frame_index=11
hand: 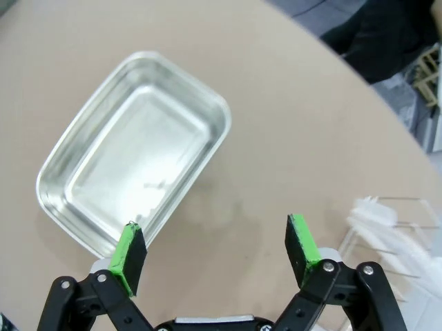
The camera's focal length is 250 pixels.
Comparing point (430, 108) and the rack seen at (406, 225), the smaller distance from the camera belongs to the rack seen at (406, 225).
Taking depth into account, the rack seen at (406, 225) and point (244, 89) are 345 millimeters apart.
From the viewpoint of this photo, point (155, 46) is 287 millimeters away.
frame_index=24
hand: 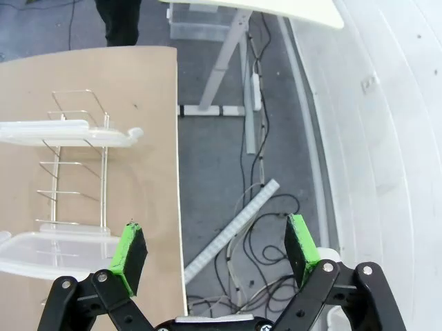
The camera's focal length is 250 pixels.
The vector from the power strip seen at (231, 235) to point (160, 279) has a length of 959 millimeters.
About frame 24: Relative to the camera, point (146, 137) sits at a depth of 409 millimeters.
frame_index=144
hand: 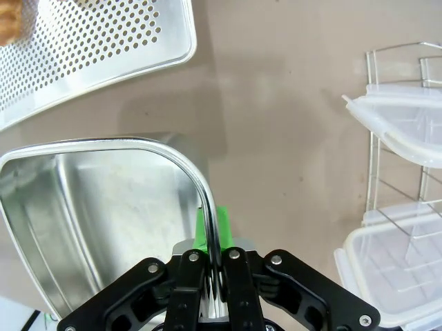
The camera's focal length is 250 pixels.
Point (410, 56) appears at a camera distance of 227 millimeters.
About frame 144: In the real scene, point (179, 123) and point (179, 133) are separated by 12 millimeters, point to point.
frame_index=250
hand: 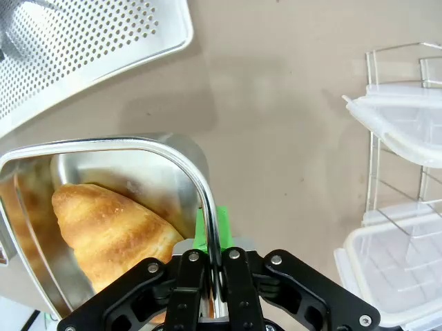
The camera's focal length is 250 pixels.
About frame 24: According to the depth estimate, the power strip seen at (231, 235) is 1294 millimeters from the camera.
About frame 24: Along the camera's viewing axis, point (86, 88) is 403 millimeters out.
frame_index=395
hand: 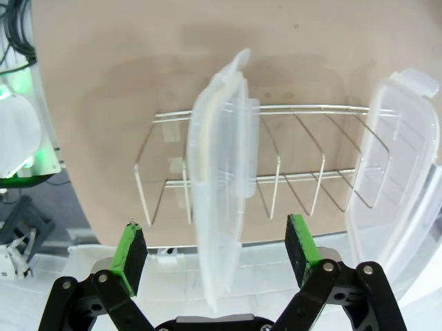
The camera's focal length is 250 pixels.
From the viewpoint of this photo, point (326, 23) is 216 millimeters away.
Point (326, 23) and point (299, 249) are 234 millimeters apart.
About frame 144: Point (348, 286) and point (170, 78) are 297 millimeters apart.
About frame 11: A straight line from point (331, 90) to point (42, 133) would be 395 millimeters long.
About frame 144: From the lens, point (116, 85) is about 275 millimeters away.
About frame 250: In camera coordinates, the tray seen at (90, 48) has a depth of 260 millimeters.
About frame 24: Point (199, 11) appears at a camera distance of 1603 millimeters.
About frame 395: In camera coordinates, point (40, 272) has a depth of 1445 millimeters.
